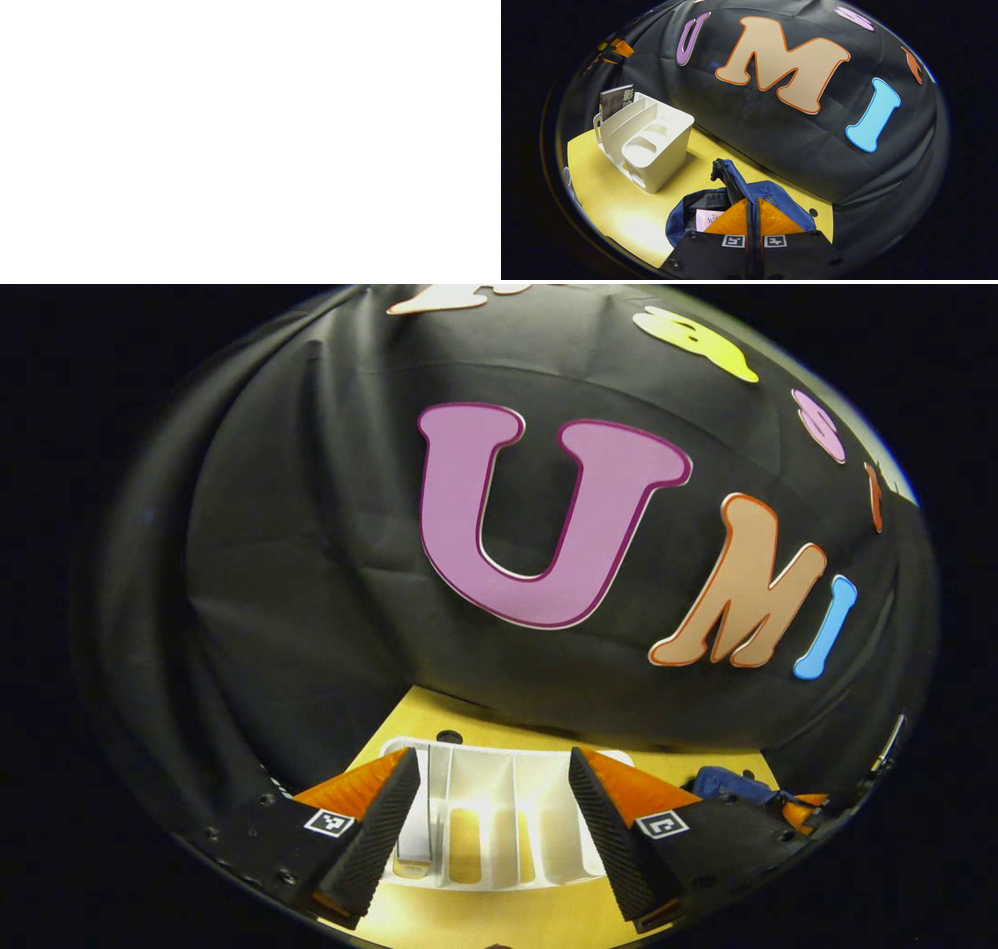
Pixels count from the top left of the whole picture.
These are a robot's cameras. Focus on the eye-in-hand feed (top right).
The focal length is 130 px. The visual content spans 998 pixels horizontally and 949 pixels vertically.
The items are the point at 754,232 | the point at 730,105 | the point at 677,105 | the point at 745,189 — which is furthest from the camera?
the point at 677,105

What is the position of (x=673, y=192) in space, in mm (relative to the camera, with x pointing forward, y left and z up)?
(315, 233, -176)

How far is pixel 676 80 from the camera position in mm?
503

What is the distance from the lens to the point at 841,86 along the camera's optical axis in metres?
0.286

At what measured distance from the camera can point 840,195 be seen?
480mm

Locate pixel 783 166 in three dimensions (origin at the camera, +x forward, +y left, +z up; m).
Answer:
(0.532, -0.148, -0.129)

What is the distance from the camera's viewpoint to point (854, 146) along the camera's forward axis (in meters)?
0.359

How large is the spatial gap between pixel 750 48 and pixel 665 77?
51.6 cm

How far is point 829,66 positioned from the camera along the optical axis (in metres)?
0.263

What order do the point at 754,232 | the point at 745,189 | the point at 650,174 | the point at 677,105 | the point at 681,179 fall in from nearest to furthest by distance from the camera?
the point at 754,232, the point at 745,189, the point at 650,174, the point at 681,179, the point at 677,105

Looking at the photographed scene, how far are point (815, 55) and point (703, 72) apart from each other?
0.397 metres

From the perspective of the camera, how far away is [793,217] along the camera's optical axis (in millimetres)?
313

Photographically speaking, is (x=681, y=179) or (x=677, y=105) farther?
(x=677, y=105)

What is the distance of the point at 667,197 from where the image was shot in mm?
289

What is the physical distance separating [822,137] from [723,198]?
1.260ft

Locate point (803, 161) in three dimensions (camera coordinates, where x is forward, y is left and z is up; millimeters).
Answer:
(480, -218, -99)

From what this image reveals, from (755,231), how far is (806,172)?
0.490 meters

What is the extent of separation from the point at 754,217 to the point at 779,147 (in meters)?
0.414

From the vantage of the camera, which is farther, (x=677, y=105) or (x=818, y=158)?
(x=677, y=105)

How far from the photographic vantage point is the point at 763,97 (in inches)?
16.02

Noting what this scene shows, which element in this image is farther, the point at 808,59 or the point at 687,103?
the point at 687,103

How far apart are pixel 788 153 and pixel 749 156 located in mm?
179

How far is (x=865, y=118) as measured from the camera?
0.301 meters
